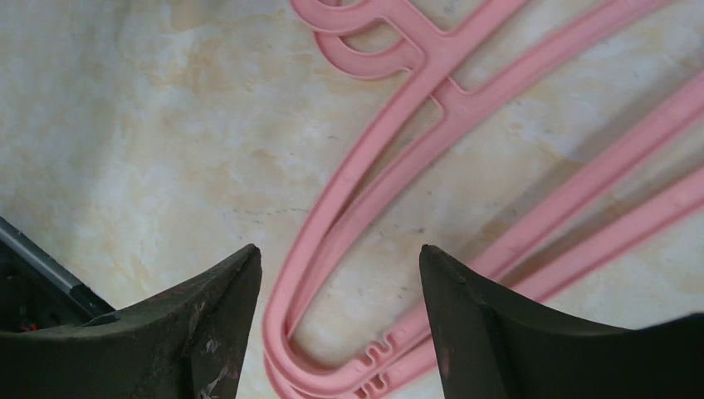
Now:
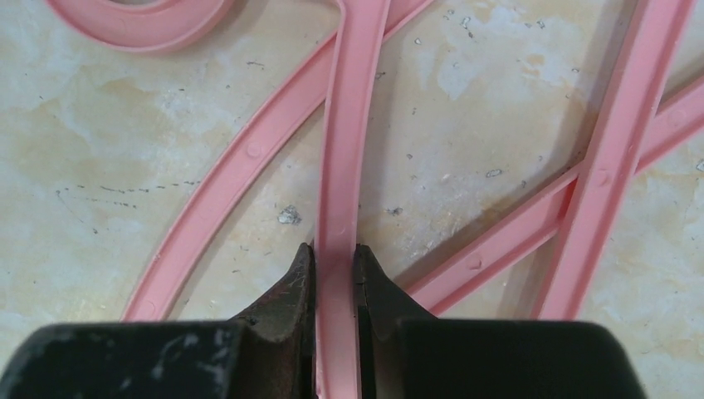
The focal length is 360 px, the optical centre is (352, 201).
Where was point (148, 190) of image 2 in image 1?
[270, 213]
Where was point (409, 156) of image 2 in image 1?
[429, 193]
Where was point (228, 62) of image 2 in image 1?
[318, 137]
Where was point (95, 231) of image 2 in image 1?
[240, 237]
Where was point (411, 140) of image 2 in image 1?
[430, 183]
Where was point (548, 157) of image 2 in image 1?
[531, 193]
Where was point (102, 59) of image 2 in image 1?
[251, 138]
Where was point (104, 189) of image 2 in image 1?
[247, 212]
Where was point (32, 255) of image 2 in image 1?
[207, 250]
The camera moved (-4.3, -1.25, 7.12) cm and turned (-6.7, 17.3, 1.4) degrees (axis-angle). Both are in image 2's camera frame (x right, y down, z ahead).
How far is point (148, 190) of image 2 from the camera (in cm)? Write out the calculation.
In image 1: (270, 213)
Lens distortion: small
Corrected for the turn = (270, 213) rotated by (6.7, -17.3, -1.4) degrees = (142, 173)
Disparity in y = 173 - 190 = -17 px
Pixels from centre = 173 - 201 = -28 px
Depth = (focal length * move down - pixels from centre * move ahead) / disparity = (360 * (-1.25) - (-28) * 7.12) / (-17) = (-450 - (-199.36)) / (-17) = -250.64 / (-17) = 14.7 cm
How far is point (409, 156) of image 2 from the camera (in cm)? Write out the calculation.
In image 1: (429, 193)
Lens distortion: small
Corrected for the turn = (429, 193) rotated by (6.7, -17.3, -1.4) degrees = (318, 150)
Disparity in x = 318 - 409 = -91 px
Pixels from centre = 318 - 352 = -34 px
Depth = (focal length * move right - pixels from centre * move ahead) / disparity = (360 * (-4.3) - (-34) * 7.12) / (-91) = (-1548 - (-242.08)) / (-91) = -1305.92 / (-91) = 14.4 cm
